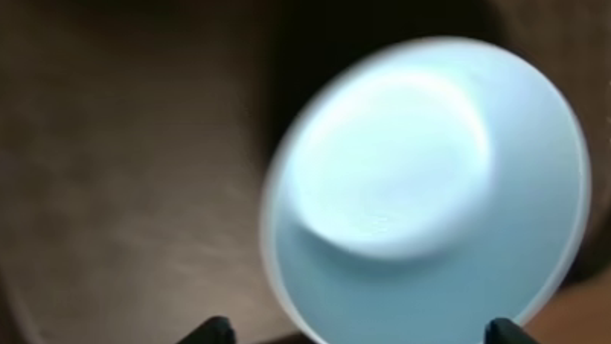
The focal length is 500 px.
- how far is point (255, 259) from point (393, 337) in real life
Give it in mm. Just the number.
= 63
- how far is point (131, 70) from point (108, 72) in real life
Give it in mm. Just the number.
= 7
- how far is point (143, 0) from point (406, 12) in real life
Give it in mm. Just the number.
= 94
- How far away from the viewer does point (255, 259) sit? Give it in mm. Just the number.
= 205
